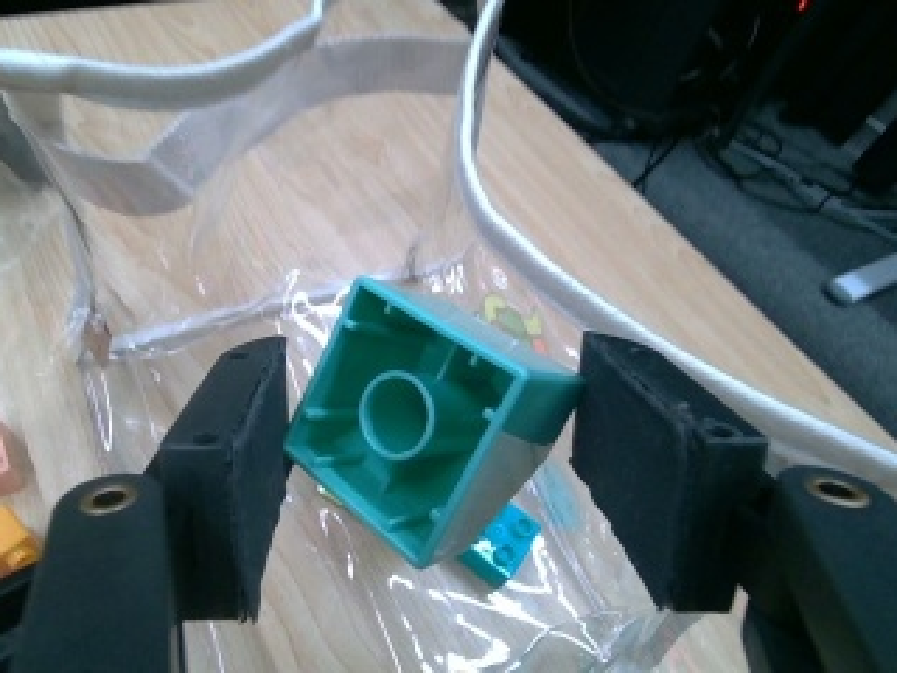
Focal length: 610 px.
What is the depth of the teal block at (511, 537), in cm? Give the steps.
Actual size ≈ 3.4 cm
Opposite edges: (480, 574), (529, 517)
Size in pixels = √((529 - 480)² + (574 - 517)²) = 75 px
Distance from the camera = focal length · actual size / size in pixels = 610 · 3.4 / 75 = 27.7 cm
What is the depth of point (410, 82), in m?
0.250
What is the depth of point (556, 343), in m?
0.374
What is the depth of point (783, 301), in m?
1.456
